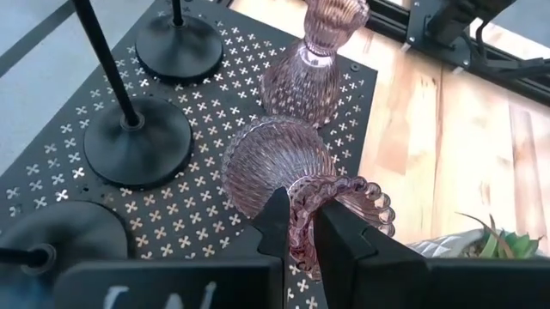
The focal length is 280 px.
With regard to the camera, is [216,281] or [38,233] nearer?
[216,281]

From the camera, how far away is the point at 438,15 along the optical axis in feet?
1.55

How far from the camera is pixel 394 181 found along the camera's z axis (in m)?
0.39

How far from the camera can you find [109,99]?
0.20 m

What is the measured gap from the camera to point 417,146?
418 mm

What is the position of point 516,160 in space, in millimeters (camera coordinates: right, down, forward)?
(392, 5, 451)

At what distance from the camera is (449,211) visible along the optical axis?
0.38 meters

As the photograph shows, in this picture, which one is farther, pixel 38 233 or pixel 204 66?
pixel 204 66

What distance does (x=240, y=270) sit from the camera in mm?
35

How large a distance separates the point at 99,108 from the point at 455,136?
19.03 inches

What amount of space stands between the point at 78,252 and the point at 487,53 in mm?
672

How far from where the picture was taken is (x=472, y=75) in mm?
515

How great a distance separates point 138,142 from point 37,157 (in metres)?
0.07

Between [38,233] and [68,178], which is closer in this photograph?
[38,233]

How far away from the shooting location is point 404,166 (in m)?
0.40

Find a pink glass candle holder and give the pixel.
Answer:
[279, 167]

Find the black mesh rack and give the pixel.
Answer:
(59, 185)

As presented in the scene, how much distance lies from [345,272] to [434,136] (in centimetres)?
43.8

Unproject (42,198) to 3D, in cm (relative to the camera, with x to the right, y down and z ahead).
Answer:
(-14.1, 2.5, 16.5)
